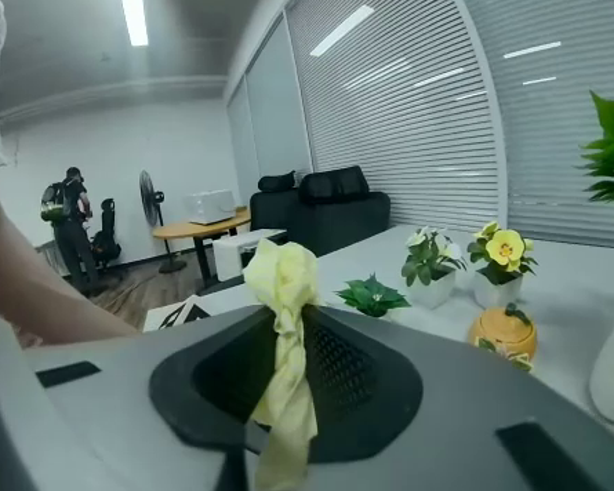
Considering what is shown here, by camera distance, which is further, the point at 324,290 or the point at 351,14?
the point at 351,14

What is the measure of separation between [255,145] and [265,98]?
0.590m

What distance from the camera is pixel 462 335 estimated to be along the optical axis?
300mm

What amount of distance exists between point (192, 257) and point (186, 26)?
3230 mm

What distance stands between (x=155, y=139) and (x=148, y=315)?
3.197 metres

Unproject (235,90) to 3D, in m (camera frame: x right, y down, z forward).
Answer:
(-0.998, -2.155, 2.293)

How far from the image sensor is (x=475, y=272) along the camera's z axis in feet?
1.133

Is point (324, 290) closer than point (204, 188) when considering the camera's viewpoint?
Yes

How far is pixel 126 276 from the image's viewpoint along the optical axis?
2.392m

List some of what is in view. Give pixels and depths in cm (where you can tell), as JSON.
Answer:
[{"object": "ceiling strip light", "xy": [133, 0]}, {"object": "cloth", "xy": [287, 362], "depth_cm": 11.1}, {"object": "blinds", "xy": [457, 86], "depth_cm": 52.2}]

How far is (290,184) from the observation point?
1553 mm

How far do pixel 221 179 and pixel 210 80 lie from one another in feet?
5.356

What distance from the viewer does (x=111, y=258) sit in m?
2.304

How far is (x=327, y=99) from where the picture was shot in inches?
41.66

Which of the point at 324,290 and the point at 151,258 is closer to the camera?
the point at 324,290

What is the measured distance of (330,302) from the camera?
462mm

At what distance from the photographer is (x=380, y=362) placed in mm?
66

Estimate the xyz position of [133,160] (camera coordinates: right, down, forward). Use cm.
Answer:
(-255.7, -114.3, 228.0)
